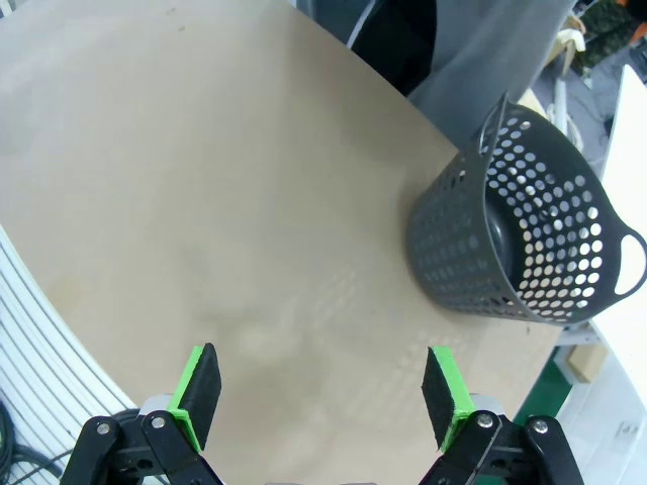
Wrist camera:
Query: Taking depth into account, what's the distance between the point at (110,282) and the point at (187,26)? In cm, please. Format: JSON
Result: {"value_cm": 41.7}
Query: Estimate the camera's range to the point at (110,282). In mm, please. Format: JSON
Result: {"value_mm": 390}
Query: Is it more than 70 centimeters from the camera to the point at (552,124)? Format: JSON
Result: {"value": false}
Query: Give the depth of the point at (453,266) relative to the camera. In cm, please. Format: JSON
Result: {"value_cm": 38.3}
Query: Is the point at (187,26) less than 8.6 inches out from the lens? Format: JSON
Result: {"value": false}
